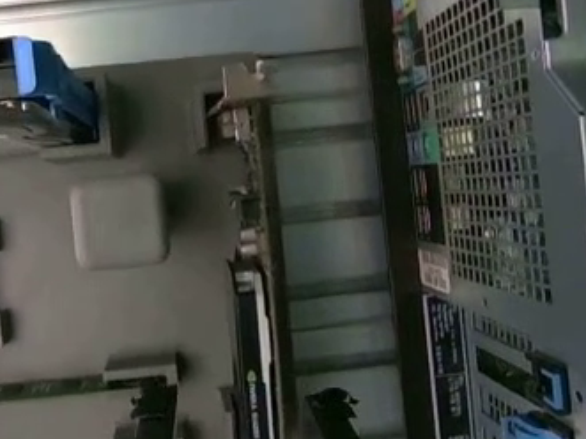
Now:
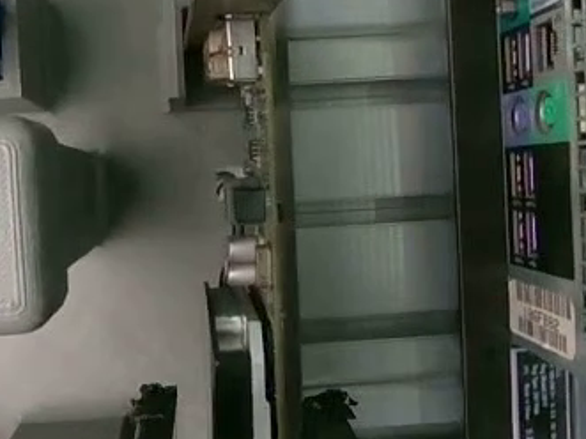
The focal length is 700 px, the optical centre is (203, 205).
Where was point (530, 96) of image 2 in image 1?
[419, 135]
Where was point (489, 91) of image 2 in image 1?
[398, 131]
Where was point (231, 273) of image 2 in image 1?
[242, 249]
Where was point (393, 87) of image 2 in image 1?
[339, 130]
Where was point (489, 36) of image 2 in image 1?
[395, 97]
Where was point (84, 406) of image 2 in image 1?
[149, 347]
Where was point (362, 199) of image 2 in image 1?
[323, 203]
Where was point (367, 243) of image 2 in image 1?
[329, 232]
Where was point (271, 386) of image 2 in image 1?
[267, 308]
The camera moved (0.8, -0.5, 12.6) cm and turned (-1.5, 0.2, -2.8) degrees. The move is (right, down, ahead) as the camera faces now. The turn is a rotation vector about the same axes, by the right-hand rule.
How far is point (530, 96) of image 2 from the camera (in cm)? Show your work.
Match in image 1: (419, 135)
Lens distortion: small
Without the rotation = (419, 135) rotated by (1.5, -0.2, 2.8) degrees = (421, 127)
Shift in x = 421 - 530 = -109 px
Pixels from centre = 421 - 203 = 218 px
Depth = (focal length × move right - pixels from centre × move ahead) / shift = (700 × 0.8 - 218 × 12.6) / (-109) = (560 - 2746.8) / (-109) = -2186.8 / (-109) = 20.1 cm
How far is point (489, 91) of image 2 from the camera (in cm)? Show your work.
Match in image 1: (398, 131)
Lens distortion: small
Without the rotation = (398, 131) rotated by (1.5, -0.2, 2.8) degrees = (400, 122)
Shift in x = 400 - 489 = -89 px
Pixels from centre = 400 - 203 = 197 px
Depth = (focal length × move right - pixels from centre × move ahead) / shift = (700 × 0.8 - 197 × 12.6) / (-89) = (560 - 2482.2) / (-89) = -1922.2 / (-89) = 21.6 cm
